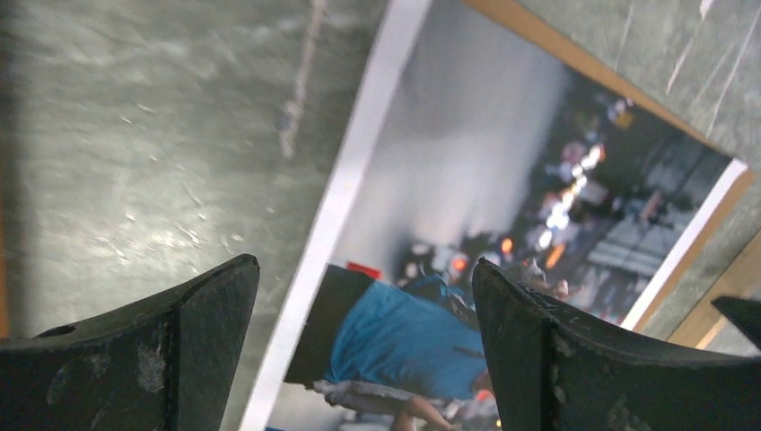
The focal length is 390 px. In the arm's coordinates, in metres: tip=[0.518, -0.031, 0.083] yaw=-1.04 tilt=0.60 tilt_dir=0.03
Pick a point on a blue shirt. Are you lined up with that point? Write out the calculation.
Blue shirt: at (405, 346)
Where the gripper would land if lowered vertically: (332, 211)
Error right in the image ≈ 0.048 m
Error up in the image ≈ -0.105 m
Image right, in the arm's axes = (cos(yaw), sin(yaw)) = (cos(-1.04), sin(-1.04)) = (0.506, -0.862)
Image up, in the arm's axes = (-sin(yaw), cos(yaw)) = (0.862, 0.506)
Move = error right × image right + error up × image up = 0.048 × (0.506, -0.862) + (-0.105) × (0.862, 0.506) = (-0.066, -0.095) m
Target = tip + move = (0.518, -0.031) + (-0.066, -0.095) = (0.452, -0.126) m
Length of the move = √((-0.066)² + (-0.095)²) = 0.116 m
Lined up (within 0.02 m)? 0.116 ≥ 0.02, so no
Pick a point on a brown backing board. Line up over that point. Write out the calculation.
Brown backing board: at (547, 42)
Where the gripper would land if lowered vertically: (332, 211)
Error right in the image ≈ 0.118 m
Error up in the image ≈ 0.084 m
Image right, in the arm's axes = (cos(yaw), sin(yaw)) = (cos(-1.04), sin(-1.04)) = (0.506, -0.862)
Image up, in the arm's axes = (-sin(yaw), cos(yaw)) = (0.862, 0.506)
Move = error right × image right + error up × image up = 0.118 × (0.506, -0.862) + 0.084 × (0.862, 0.506) = (0.132, -0.059) m
Target = tip + move = (0.518, -0.031) + (0.132, -0.059) = (0.650, -0.090) m
Length of the move = √(0.132² + (-0.059)²) = 0.145 m
Already lined up (within 0.02 m)? 0.145 ≥ 0.02, so no
